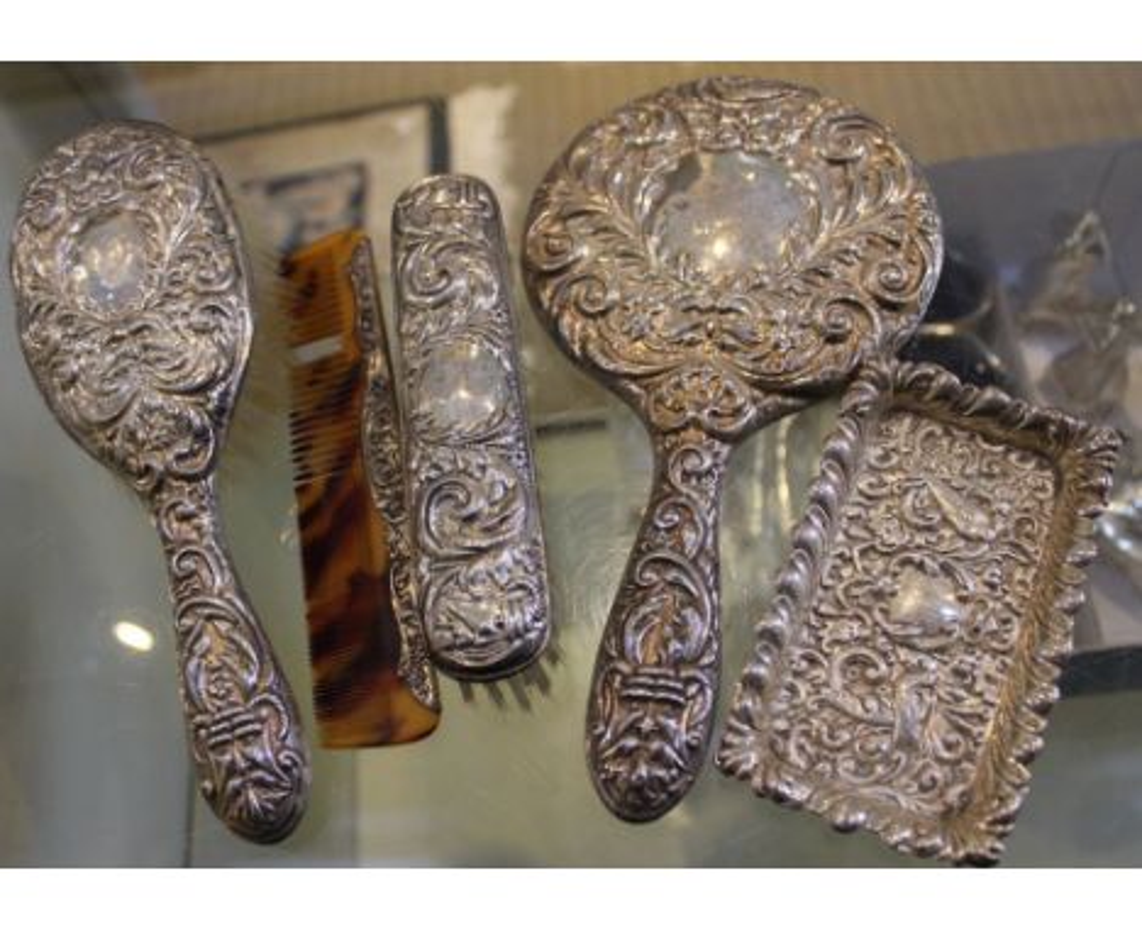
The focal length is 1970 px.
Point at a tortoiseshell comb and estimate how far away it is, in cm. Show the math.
Position in the image: (355, 503)
Opposite edges: (325, 240), (374, 742)
Size in the image = sqrt((374 - 325)**2 + (742 - 240)**2) = 504 px
Actual size ~ 17.0 cm
Depth = focal length * actual size / size in the image = 1970 * 17.0 / 504 = 66.4 cm
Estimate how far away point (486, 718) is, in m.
0.657
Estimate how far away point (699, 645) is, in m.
0.598
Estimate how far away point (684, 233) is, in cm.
66.3
